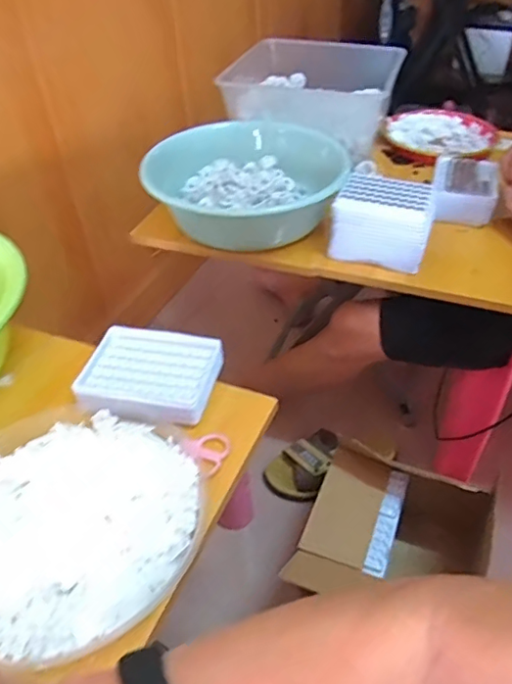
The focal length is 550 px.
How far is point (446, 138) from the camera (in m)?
1.052
